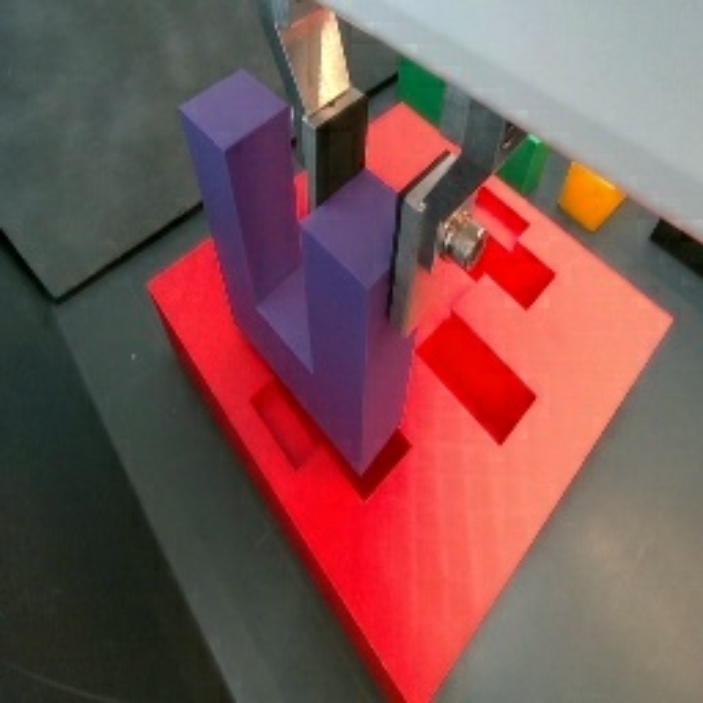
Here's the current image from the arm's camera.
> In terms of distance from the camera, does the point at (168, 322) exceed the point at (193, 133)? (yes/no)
Yes
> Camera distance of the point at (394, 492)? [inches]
8.2
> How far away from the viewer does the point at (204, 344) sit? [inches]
9.7
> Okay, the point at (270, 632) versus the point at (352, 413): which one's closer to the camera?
point at (352, 413)
